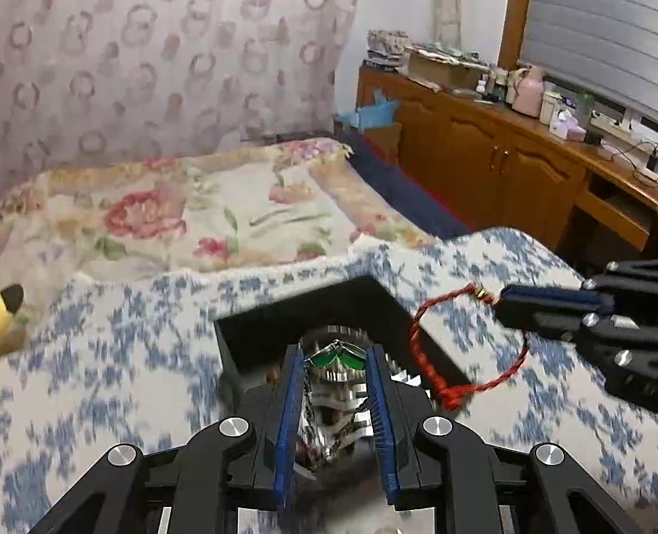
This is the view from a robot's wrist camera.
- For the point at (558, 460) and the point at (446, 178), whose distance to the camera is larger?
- My answer is the point at (446, 178).
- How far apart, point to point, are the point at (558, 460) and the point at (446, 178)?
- About 1785 millimetres.
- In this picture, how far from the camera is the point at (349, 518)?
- I'd estimate 191 millimetres.
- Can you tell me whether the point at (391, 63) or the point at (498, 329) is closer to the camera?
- Pretty sure it's the point at (498, 329).
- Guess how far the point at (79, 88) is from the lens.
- Estimated at 1384 millimetres.
